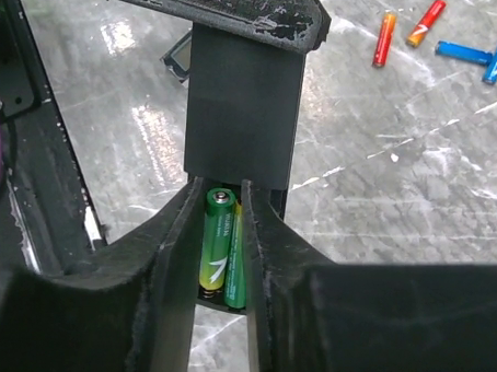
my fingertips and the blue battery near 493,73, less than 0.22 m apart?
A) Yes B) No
B) No
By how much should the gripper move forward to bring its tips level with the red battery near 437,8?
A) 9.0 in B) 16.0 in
A) 9.0 in
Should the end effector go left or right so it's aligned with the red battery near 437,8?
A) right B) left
A) right
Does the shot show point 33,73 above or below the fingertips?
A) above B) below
A) above
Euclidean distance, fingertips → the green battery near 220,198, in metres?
0.004 m.
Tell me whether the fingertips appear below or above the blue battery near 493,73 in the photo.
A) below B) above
A) below
